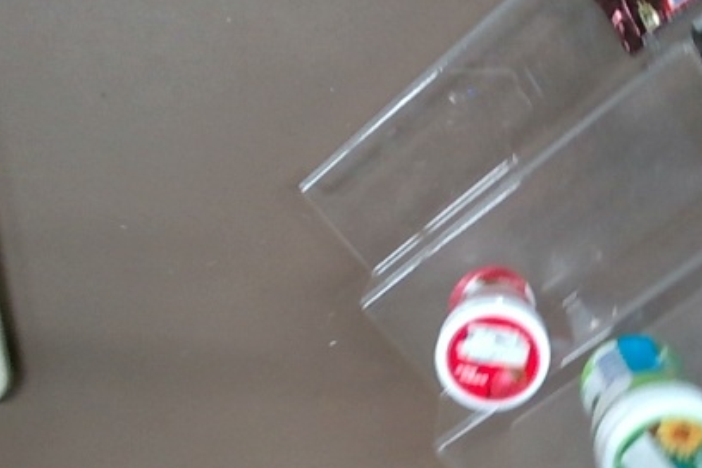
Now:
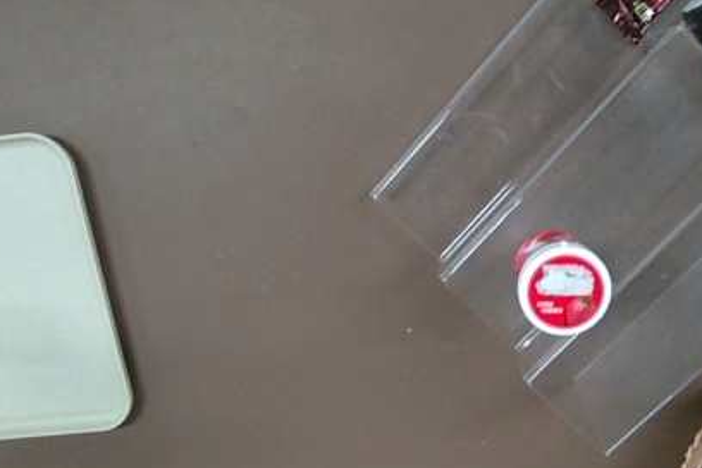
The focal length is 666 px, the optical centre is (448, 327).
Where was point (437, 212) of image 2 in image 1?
[379, 215]
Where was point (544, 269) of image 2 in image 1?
[470, 328]
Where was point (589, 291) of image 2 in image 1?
[521, 362]
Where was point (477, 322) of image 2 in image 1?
[410, 346]
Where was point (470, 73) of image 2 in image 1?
[436, 57]
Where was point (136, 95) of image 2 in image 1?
[35, 23]
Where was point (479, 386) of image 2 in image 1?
[403, 416]
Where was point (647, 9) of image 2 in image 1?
[653, 14]
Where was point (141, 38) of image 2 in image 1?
out of view
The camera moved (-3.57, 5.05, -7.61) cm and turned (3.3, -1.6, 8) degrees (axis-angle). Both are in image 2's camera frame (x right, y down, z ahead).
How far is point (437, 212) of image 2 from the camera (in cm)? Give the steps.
Same point in image 1: (379, 215)
Lens distortion: small
Without the rotation = (379, 215) rotated by (-3.3, 1.6, -8) degrees = (386, 263)
Disparity in x = 386 - 437 = -51 px
Pixels from centre = 386 - 448 = -62 px
Depth = (focal length * move right - pixels from centre * move ahead) / disparity = (666 * (-3.57) - (-62) * (-7.61)) / (-51) = (-2377.62 - 471.82) / (-51) = -2849.44 / (-51) = 55.9 cm
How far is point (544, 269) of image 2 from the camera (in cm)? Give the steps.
Same point in image 1: (470, 328)
Lens distortion: small
Without the rotation = (470, 328) rotated by (-3.3, 1.6, -8) degrees = (491, 362)
Disparity in y = 362 - 269 = 93 px
Pixels from centre = 362 - 327 = 35 px
Depth = (focal length * move down - pixels from centre * move ahead) / disparity = (666 * 5.05 - 35 * (-7.61)) / 93 = (3363.3 - (-266.35)) / 93 = 3629.65 / 93 = 39.0 cm
